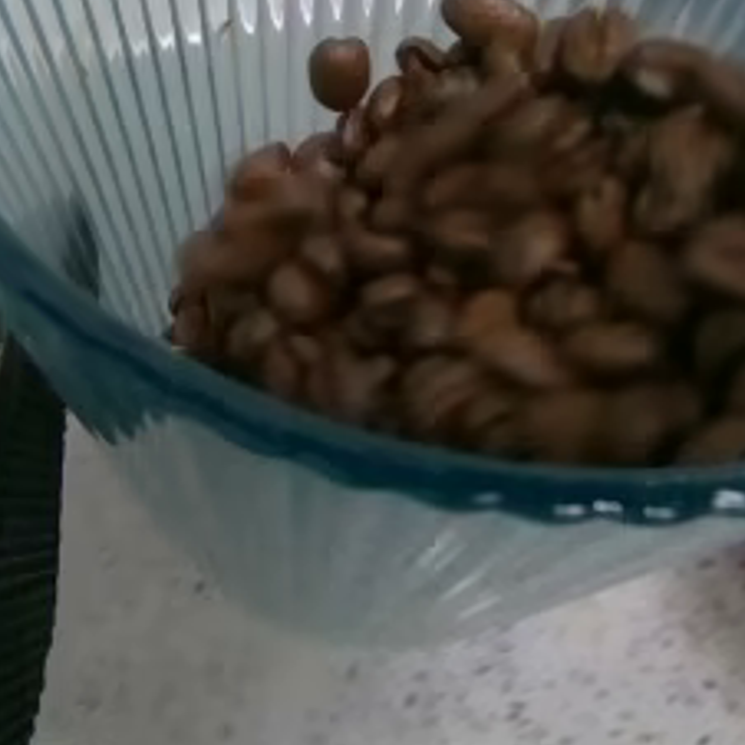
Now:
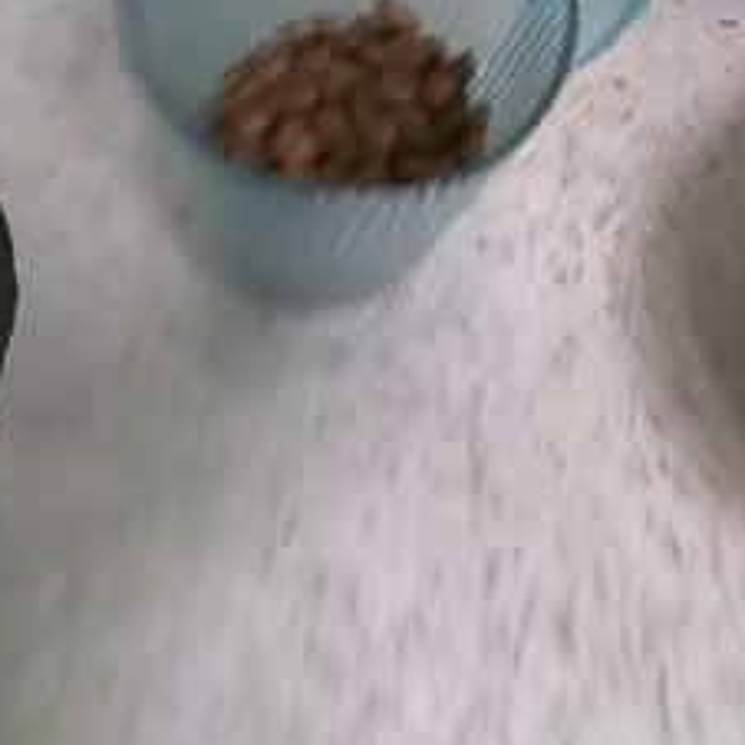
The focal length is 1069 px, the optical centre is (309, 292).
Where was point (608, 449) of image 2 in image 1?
[642, 671]
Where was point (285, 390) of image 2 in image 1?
[308, 648]
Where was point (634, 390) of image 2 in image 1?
[660, 606]
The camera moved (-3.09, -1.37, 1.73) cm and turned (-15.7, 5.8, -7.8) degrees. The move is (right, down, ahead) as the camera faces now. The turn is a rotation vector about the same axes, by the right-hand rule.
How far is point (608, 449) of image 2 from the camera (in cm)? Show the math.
In image 1: (642, 671)
Lens distortion: small
Without the rotation = (642, 671) rotated by (15.7, -5.8, 7.8) degrees = (480, 390)
Disparity in x = 480 - 608 = -128 px
Pixels from centre = 480 - 309 = 171 px
Depth = (focal length * move right - pixels from centre * move ahead) / disparity = (1069 * (-3.09) - 171 * 1.73) / (-128) = (-3303.21 - 295.83) / (-128) = -3599.04 / (-128) = 28.1 cm
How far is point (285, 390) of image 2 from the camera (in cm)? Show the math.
In image 1: (308, 648)
Lens distortion: small
Without the rotation = (308, 648) rotated by (15.7, -5.8, 7.8) degrees = (175, 334)
Disparity in x = 175 - 285 = -110 px
Pixels from centre = 175 - 309 = -134 px
Depth = (focal length * move right - pixels from centre * move ahead) / disparity = (1069 * (-3.09) - (-134) * 1.73) / (-110) = (-3303.21 - (-231.82)) / (-110) = -3071.39 / (-110) = 27.9 cm
